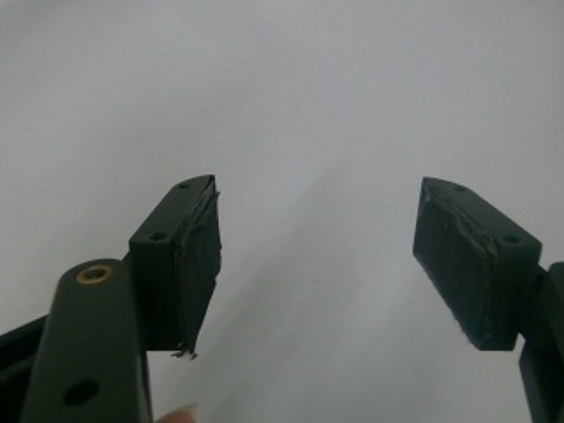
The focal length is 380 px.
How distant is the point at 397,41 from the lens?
0.19 meters

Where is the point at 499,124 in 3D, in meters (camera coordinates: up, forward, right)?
(0.041, 0.177, 0.103)

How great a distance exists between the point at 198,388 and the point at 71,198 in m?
0.09

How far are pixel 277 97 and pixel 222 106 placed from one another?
0.083ft

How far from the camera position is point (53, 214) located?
15.3 cm

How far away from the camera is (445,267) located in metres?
0.09

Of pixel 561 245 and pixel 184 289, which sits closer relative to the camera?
pixel 184 289

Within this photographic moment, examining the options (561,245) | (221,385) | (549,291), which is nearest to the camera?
(549,291)

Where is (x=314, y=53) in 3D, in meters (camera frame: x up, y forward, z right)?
(0.078, 0.187, 0.016)

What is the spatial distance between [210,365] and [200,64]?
134 mm

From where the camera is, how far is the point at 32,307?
140 mm

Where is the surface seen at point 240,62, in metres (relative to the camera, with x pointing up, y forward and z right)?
(0.071, 0.183, -0.020)

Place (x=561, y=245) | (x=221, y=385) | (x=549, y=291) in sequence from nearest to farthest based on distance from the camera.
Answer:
(x=549, y=291) → (x=221, y=385) → (x=561, y=245)

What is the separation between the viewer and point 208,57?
0.18 metres

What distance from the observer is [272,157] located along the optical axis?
0.17 m

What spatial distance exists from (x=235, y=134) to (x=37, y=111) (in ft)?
0.29

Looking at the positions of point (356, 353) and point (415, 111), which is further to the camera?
point (415, 111)

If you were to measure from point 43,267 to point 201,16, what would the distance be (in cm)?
13.7

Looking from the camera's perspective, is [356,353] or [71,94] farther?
[71,94]

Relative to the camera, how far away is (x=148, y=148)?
165 mm

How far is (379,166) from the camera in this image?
0.17 m

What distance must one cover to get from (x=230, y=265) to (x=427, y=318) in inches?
3.08

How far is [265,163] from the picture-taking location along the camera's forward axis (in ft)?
0.54
